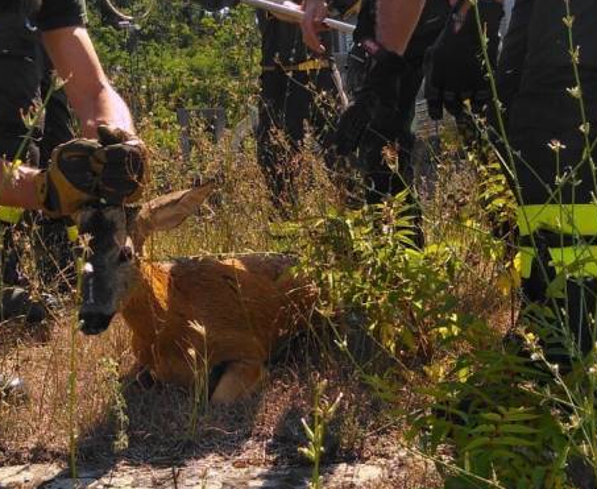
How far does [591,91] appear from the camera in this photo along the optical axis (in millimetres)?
2466

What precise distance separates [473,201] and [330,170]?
993 millimetres

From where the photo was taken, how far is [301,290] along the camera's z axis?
3.26 metres

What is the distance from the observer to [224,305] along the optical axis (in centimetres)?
326

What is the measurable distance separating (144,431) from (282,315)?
2.03ft

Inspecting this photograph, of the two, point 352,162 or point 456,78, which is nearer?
point 456,78

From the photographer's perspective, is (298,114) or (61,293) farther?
(298,114)

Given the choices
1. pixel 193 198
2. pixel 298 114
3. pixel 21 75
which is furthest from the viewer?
pixel 298 114

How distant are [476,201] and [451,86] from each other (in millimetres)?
607

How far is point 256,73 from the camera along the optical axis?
25.5 feet

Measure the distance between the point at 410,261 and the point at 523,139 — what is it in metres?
0.41

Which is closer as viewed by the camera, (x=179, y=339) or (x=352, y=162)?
(x=179, y=339)

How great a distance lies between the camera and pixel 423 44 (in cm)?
401

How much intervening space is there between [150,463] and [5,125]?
8.61 feet

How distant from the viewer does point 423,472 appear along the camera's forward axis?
2.36m

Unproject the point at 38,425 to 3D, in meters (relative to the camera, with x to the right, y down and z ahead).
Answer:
(-0.75, 0.52, 3.02)

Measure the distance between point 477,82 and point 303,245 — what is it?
1025mm

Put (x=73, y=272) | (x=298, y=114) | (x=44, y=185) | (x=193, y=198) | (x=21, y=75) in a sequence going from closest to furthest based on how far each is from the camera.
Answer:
(x=44, y=185)
(x=193, y=198)
(x=73, y=272)
(x=21, y=75)
(x=298, y=114)

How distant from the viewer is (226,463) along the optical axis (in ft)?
8.95

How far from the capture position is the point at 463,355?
214 cm

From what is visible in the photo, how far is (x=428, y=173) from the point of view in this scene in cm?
539

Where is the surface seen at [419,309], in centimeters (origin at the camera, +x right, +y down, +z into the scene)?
(28, 15, 241)

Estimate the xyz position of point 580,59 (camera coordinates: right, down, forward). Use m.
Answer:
(0.67, -0.44, 2.42)
